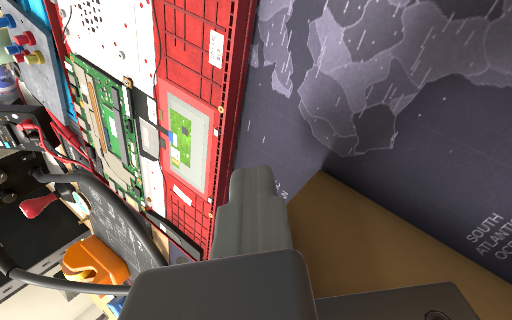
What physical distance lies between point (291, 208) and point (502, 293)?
0.107 meters

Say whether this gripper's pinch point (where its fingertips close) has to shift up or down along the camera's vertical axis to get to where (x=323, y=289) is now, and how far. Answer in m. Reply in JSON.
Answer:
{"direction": "down", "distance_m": 0.041}

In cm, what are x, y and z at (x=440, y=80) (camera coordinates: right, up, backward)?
(7.7, 3.3, -12.9)

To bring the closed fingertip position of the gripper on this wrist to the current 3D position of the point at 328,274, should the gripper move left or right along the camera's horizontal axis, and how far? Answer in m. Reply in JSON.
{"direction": "right", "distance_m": 0.033}

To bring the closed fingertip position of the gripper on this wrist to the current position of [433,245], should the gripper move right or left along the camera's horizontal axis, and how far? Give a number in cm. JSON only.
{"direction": "right", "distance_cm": 9.3}

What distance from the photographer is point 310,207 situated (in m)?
0.167

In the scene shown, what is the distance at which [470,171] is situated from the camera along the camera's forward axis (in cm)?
13.9

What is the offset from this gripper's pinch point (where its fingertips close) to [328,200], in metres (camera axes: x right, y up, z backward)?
(0.041, -0.008, -0.015)

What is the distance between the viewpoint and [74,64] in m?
0.290

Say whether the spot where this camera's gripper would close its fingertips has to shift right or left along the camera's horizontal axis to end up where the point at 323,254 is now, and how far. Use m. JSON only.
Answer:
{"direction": "right", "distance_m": 0.032}

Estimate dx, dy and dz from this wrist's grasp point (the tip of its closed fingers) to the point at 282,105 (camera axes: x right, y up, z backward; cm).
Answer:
(1.6, 4.8, -2.8)

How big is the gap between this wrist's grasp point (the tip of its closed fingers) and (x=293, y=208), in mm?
24

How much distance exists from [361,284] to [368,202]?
0.172ft

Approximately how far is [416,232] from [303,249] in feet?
0.220

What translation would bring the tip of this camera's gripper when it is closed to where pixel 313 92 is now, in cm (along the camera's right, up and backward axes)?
(3.1, 5.2, -1.1)

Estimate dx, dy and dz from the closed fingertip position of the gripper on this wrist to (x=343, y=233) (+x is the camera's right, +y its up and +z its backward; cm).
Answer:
(4.5, -2.2, 0.0)

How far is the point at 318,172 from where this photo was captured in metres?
0.188

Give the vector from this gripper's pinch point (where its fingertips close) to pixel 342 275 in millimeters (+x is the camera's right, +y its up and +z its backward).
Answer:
(39, -37, 17)

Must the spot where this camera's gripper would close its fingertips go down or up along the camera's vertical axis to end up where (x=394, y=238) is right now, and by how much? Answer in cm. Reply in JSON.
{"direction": "down", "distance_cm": 2.6}

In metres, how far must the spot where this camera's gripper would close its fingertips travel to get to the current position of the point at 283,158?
0.054
